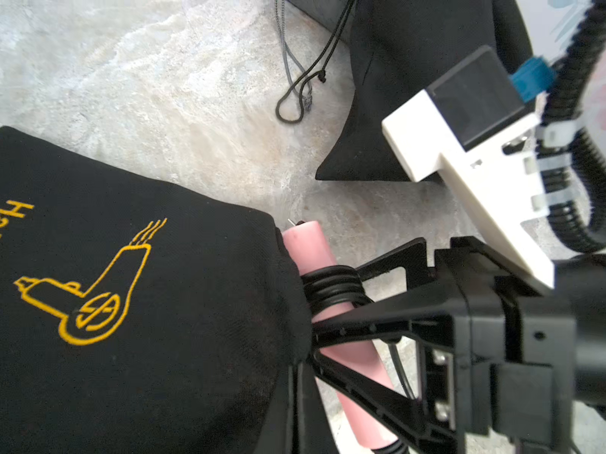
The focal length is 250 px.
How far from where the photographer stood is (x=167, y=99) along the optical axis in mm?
238

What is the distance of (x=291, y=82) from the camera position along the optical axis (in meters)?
0.288

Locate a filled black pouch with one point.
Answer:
(371, 142)

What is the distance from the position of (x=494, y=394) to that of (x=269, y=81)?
299 mm

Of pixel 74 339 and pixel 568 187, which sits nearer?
pixel 568 187

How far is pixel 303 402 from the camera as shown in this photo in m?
0.072

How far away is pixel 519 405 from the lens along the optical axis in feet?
0.284

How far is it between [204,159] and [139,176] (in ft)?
0.179

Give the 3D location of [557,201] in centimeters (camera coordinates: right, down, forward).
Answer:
(9.9, -0.9, 10.2)

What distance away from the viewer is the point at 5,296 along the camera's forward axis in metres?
0.156

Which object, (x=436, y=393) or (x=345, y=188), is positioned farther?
(x=345, y=188)

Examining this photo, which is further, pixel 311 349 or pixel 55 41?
pixel 55 41

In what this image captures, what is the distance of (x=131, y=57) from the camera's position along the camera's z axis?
0.787 feet

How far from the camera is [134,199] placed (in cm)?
19.2

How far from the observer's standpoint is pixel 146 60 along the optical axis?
0.243 m

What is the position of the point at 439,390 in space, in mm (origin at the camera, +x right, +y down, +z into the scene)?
(52, 59, 98)

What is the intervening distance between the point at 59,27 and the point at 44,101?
7.9 centimetres

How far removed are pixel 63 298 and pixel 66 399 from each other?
0.058 metres
